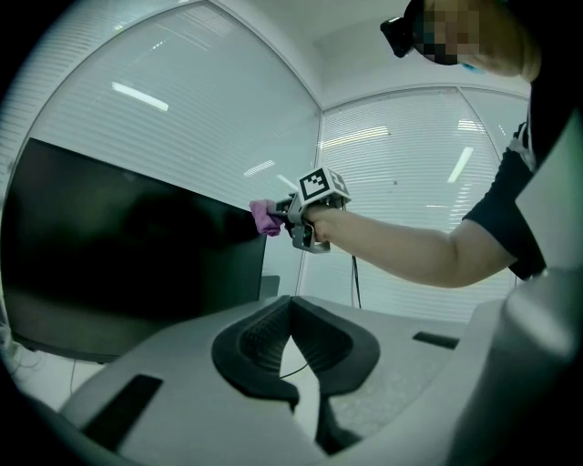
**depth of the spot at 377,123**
700 mm

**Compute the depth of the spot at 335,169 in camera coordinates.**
846 mm

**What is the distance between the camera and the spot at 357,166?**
757 mm

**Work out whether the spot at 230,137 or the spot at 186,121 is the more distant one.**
the spot at 230,137

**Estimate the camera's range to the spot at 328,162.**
887 mm

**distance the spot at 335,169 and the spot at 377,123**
462 mm

